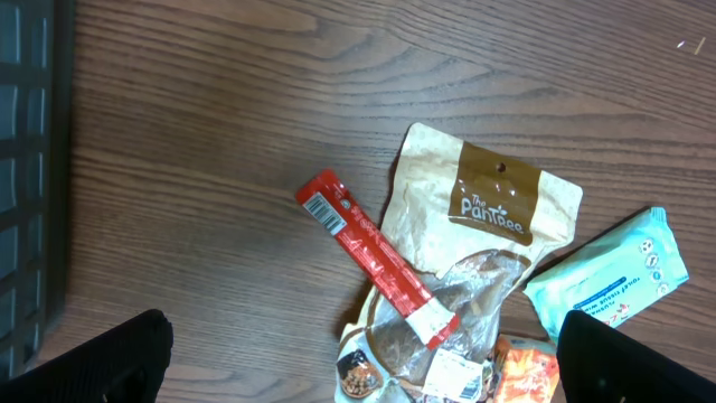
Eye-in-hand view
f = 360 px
Query: If a scanner swept across the photo starting from its left edge, which would it reach first, the teal pack or the snack pouch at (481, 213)?
Result: the snack pouch
Query: Scanning the gripper left-to-right across the camera view, does it line up with the snack pouch after or before crossing where it is now?
Result: after
Query: Sweeping your eyes across from the left edge, would the teal pack be seen after or before the midpoint?
Result: after
